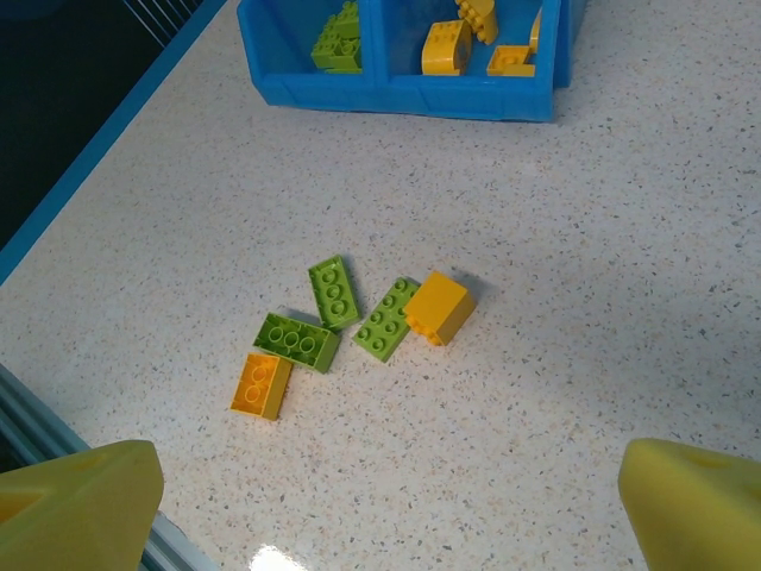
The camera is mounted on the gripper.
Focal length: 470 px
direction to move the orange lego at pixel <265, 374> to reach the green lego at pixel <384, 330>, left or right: right
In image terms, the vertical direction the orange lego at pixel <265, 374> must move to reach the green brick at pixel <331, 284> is up.
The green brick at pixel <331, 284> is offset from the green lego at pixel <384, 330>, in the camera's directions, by 4.5 cm left, 3.5 cm up and 3.8 cm forward.
